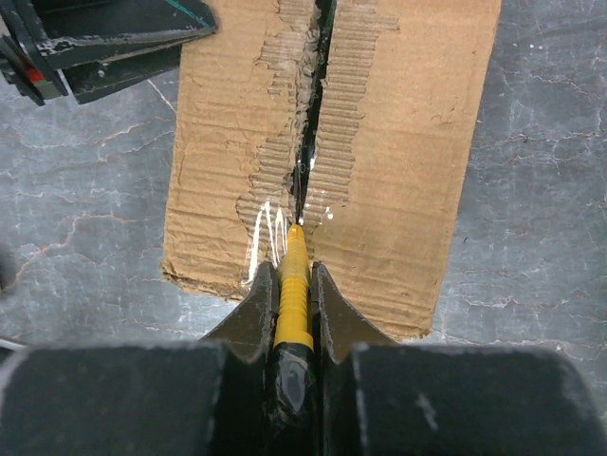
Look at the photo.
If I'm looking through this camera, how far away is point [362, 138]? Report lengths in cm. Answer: 18.1 cm
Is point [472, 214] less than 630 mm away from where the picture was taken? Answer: yep
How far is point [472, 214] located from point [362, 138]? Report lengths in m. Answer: 0.209 m
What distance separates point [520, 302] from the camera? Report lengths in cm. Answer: 34.4 cm
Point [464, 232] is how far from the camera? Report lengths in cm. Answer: 34.6 cm
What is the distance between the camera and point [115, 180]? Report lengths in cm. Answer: 40.3 cm
